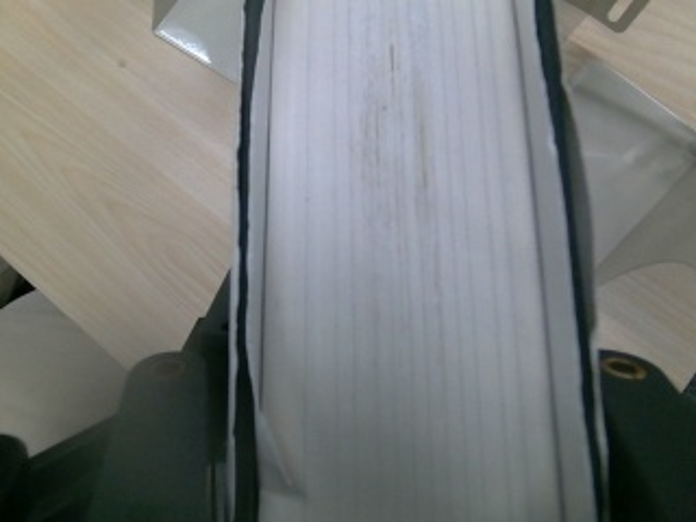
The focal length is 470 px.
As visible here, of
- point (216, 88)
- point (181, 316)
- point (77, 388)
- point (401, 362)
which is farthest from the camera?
point (77, 388)

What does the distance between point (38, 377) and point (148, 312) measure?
161 millimetres

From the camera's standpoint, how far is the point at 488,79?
7.1 centimetres

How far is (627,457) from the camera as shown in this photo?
0.198ft

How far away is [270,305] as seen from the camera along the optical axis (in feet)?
0.223

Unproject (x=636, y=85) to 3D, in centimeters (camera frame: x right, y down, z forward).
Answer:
(17.2, -10.5, 29.2)

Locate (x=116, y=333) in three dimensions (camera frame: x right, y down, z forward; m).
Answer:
(-0.144, 0.045, 0.286)

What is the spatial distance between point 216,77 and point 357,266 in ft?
0.931

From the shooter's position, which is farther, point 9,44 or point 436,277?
point 9,44

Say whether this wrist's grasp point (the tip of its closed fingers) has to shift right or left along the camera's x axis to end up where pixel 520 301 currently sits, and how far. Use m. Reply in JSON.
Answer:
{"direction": "right", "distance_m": 0.022}

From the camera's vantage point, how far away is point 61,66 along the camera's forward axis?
0.316m

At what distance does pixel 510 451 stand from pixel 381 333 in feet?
0.074

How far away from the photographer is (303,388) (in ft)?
0.215

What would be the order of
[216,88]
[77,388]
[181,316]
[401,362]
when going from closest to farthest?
[401,362] → [181,316] → [216,88] → [77,388]

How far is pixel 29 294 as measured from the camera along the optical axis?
0.444 m

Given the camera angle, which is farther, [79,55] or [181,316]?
[79,55]

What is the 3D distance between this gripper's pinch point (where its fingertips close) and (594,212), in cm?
22.0

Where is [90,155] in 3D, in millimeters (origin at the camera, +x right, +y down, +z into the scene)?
(-172, -70, 305)

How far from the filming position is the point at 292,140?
0.071m

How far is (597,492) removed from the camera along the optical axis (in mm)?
63

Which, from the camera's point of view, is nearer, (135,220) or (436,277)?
(436,277)

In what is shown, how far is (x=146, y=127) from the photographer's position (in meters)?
0.305

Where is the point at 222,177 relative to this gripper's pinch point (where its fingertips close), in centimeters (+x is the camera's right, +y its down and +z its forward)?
(-8.2, -6.0, 18.5)

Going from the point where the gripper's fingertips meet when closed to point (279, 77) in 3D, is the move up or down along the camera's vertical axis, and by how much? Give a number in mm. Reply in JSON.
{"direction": "up", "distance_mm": 35}

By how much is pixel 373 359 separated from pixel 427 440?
1.3 cm

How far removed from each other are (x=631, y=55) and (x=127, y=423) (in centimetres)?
34.1
